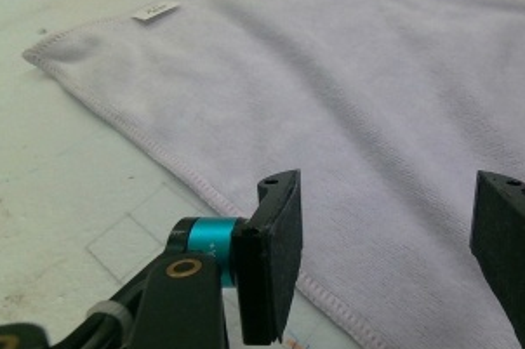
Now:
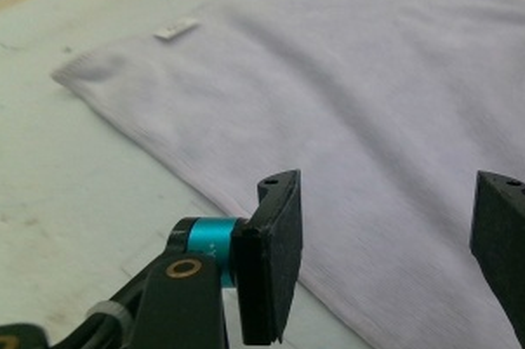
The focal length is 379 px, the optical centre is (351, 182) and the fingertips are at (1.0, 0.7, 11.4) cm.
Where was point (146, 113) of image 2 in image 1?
[120, 94]
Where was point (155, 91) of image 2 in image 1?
[131, 72]
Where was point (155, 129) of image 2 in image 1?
[129, 110]
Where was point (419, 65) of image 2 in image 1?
[402, 48]
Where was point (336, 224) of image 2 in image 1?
[310, 205]
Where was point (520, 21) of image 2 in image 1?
[506, 7]
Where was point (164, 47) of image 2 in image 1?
[142, 29]
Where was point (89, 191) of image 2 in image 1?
[57, 171]
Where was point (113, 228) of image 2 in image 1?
[80, 208]
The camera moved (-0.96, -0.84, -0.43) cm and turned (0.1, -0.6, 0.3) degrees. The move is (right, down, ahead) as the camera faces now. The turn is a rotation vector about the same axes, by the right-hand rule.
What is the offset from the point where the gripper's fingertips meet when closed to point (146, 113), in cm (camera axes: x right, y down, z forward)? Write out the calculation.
In image 1: (120, 94)
Lens distortion: small
With the camera's turn undone = (120, 94) rotated by (-0.1, 0.6, -0.3) degrees = (125, 96)
Shift in x = 125 - 146 = -21 px
Pixels from centre = 125 - 351 = -226 px
Depth = (focal length * move right - pixels from centre * move ahead) / shift = (379 * (-0.96) - (-226) * (-0.43)) / (-21) = (-363.84 - 97.18) / (-21) = -461.02 / (-21) = 22.0 cm
Right of the camera = (x - centre x) * depth / focal length = (146 - 351) * 22.0 / 379 = -11.9 cm
Down from the camera = (y - centre y) * depth / focal length = (113 - 182) * 22.0 / 379 = -4.0 cm
From the fingertips = (right, down, depth) - fingertips = (-11.9, -4.0, 22.0) - (1.0, 0.7, 11.4) = (-12.9, -4.7, 10.6) cm
Between the fingers? no
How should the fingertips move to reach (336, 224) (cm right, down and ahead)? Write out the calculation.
In image 1: (310, 205)
Lens distortion: small
With the camera's turn undone = (310, 205) rotated by (-0.1, 0.6, -0.3) degrees = (314, 206)
Shift in x = 314 - 336 = -22 px
Pixels from centre = 314 - 351 = -37 px
Depth = (focal length * move right - pixels from centre * move ahead) / shift = (379 * (-0.96) - (-37) * (-0.43)) / (-22) = (-363.84 - 15.91) / (-22) = -379.75 / (-22) = 17.3 cm
Right of the camera = (x - centre x) * depth / focal length = (336 - 351) * 17.3 / 379 = -0.7 cm
Down from the camera = (y - centre y) * depth / focal length = (224 - 182) * 17.3 / 379 = 1.9 cm
From the fingertips = (right, down, depth) - fingertips = (-0.7, 1.9, 17.3) - (1.0, 0.7, 11.4) = (-1.7, 1.2, 5.9) cm
Between the fingers? no
